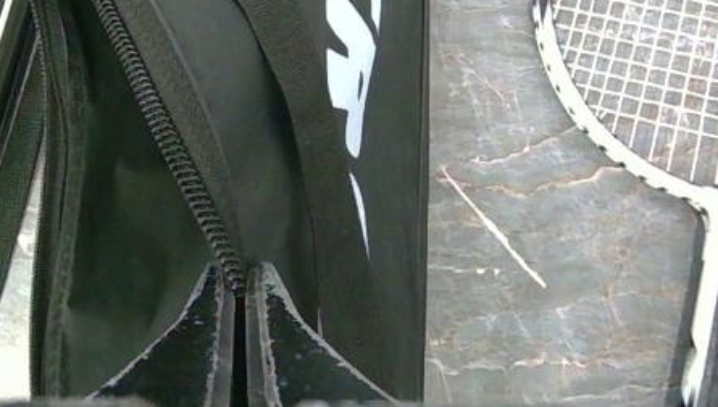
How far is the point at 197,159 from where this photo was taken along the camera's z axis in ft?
0.430

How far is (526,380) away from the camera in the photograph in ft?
1.020

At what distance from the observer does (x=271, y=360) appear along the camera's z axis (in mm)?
91

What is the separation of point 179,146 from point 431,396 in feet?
0.691

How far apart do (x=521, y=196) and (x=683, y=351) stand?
0.091 m

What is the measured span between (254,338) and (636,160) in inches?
10.43

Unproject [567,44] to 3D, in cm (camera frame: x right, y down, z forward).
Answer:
(9.4, -7.3, 33.8)

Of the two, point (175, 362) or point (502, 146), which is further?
point (502, 146)

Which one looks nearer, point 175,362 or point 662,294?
point 175,362

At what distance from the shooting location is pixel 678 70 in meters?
0.339

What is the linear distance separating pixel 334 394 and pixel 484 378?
24.2 centimetres

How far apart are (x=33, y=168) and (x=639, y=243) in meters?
0.279

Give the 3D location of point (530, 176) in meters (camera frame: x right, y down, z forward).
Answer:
(0.075, -0.012, 0.329)

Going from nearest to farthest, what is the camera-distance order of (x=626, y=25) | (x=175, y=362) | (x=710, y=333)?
(x=175, y=362), (x=710, y=333), (x=626, y=25)

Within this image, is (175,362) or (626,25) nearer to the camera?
(175,362)

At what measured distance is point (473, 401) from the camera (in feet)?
1.012

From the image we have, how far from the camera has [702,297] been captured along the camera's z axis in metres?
0.313

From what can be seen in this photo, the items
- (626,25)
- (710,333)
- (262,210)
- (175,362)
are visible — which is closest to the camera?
(175,362)

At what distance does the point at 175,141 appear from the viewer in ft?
0.431

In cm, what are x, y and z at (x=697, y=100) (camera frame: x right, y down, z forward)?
(14.9, -4.6, 33.7)

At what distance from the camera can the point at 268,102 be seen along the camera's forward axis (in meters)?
0.158

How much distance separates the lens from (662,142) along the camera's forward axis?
1.086 ft

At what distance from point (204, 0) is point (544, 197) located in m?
0.216
